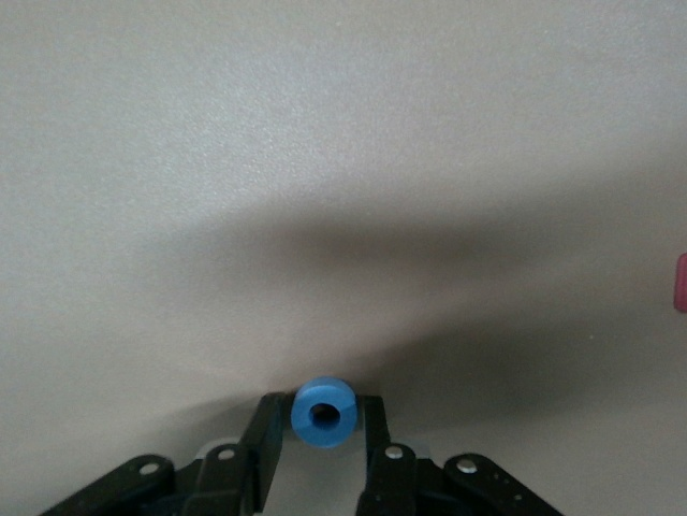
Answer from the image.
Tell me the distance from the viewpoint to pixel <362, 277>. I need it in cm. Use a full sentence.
Pixel <362, 277> is at a depth of 15.2cm.
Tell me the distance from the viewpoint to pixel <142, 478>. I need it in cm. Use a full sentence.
Pixel <142, 478> is at a depth of 10.4cm.
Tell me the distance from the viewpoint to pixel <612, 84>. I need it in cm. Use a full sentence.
Pixel <612, 84> is at a depth of 14.5cm.
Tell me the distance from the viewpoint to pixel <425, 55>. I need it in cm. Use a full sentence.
Pixel <425, 55> is at a depth of 14.0cm.
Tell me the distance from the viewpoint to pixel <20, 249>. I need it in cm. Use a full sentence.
Pixel <20, 249> is at a depth of 14.4cm.
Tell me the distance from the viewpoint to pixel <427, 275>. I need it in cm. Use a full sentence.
Pixel <427, 275> is at a depth of 15.3cm.
